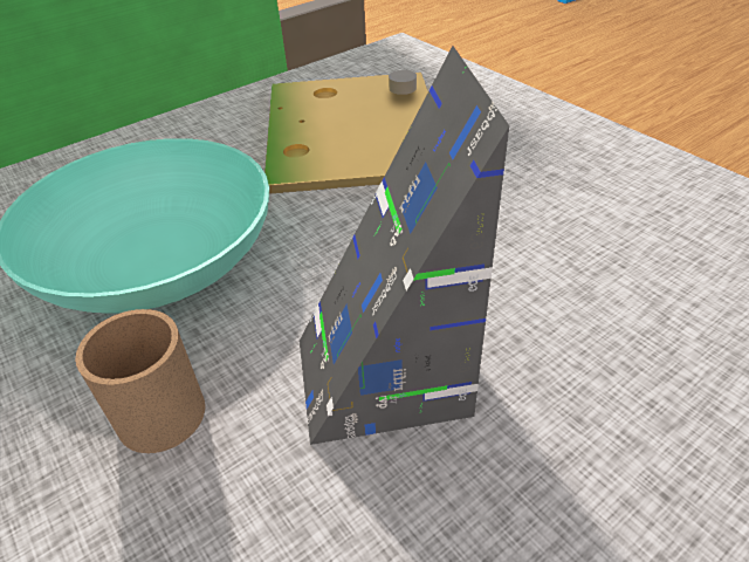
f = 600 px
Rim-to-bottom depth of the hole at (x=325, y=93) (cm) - 0.5 cm
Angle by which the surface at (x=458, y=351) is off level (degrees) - 90°
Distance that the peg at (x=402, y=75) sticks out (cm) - 1.4 cm
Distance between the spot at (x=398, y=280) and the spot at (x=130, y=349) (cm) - 16.8 cm
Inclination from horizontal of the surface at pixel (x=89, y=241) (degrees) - 27°
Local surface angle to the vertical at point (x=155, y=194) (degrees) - 54°
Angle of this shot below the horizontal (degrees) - 43°
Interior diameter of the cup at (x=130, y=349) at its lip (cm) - 4.5 cm
